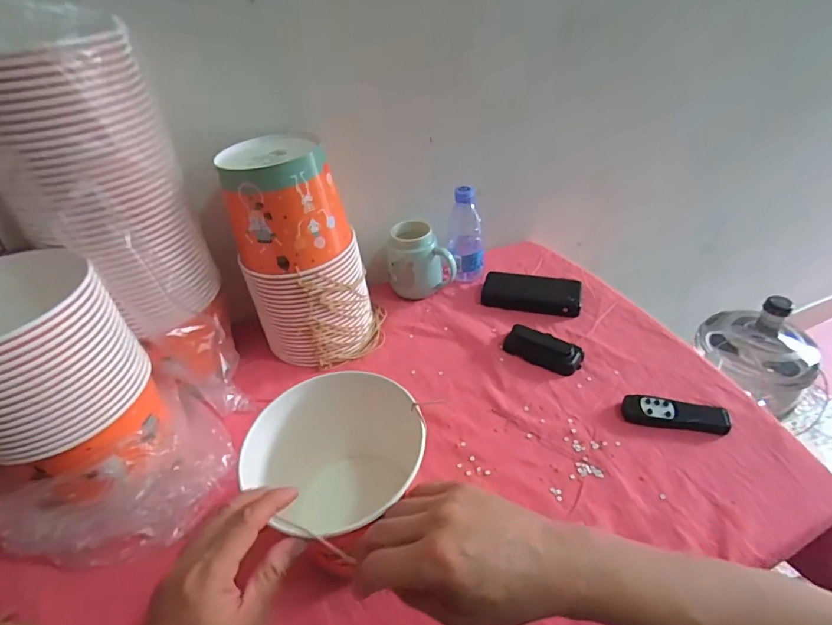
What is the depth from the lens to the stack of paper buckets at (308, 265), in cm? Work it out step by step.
Edges: (254, 137), (337, 365)
Actual span across the line of sight ≈ 33.2 cm
Span in pixels = √((337 − 254)² + (365 − 137)²) = 243 px
Focal length ≈ 450 px
Distance = focal length × actual span / span in pixels = 450 × 33.2 / 243 = 61.5 cm
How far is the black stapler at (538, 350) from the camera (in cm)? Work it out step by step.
Edges: (506, 335), (581, 365)
Actual span across the line of sight ≈ 11.4 cm
Span in pixels = √((581 − 506)² + (365 − 335)²) = 81 px
Distance = focal length × actual span / span in pixels = 450 × 11.4 / 81 = 63.3 cm
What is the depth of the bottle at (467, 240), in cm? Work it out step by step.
Edges: (466, 185), (465, 282)
Actual span across the line of sight ≈ 16.4 cm
Span in pixels = √((466 − 465)² + (282 − 185)²) = 97 px
Distance = focal length × actual span / span in pixels = 450 × 16.4 / 97 = 76.1 cm
